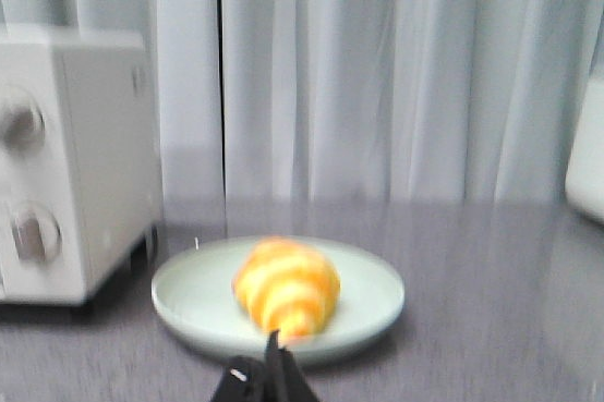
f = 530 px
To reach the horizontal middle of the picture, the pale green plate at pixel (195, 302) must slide right.
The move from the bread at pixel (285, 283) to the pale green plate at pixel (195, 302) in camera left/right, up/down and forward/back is 0.071 meters left, 0.018 meters down and 0.051 meters forward.
